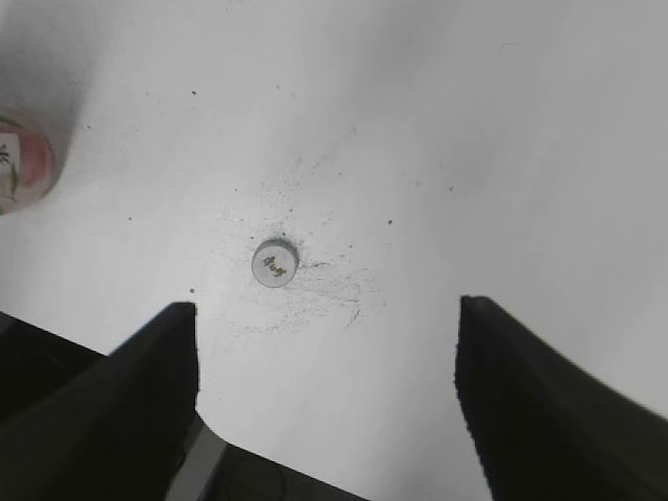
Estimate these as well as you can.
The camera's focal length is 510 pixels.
1. find the forward offset of the bottle located at column 26, row 157 from the fingertips along the gripper's axis
Give it in centimeters. No need to be exact. Digits only.
18
2. Left or right: where is the bottle located at column 26, row 157 relative to the jaws?
left
